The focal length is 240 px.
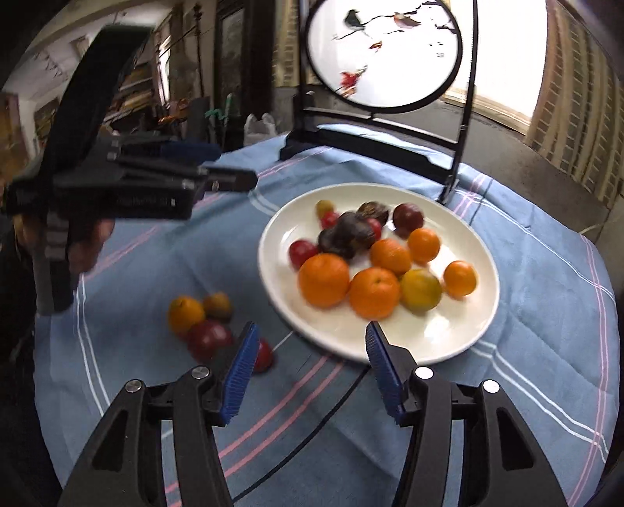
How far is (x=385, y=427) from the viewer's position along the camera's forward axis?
13.5 centimetres

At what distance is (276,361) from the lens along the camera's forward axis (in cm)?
18.5

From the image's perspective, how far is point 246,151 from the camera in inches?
19.86

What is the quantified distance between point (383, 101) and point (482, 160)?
0.75 metres

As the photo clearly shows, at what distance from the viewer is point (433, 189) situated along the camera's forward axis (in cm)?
39.5

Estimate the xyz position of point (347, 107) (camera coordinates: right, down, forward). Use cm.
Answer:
(18.4, -85.7, 108.4)

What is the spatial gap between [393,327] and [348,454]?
4.44 inches

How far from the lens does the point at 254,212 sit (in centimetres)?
33.2

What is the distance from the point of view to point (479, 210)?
13.91 inches

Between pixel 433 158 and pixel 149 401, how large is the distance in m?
0.63

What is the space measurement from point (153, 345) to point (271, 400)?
12.7 cm

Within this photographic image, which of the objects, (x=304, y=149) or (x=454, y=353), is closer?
(x=454, y=353)

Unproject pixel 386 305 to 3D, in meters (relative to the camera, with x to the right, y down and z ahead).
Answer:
(0.059, 0.032, 0.187)

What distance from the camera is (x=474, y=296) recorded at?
8.03 inches

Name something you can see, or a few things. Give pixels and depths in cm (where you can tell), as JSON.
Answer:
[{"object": "white plate", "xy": [448, 343], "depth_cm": 16.3}, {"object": "desk", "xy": [545, 332]}]

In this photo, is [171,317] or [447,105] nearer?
[171,317]

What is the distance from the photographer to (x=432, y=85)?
0.27 meters

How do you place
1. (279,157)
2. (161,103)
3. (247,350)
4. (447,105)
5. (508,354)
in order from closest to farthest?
(247,350), (508,354), (279,157), (447,105), (161,103)
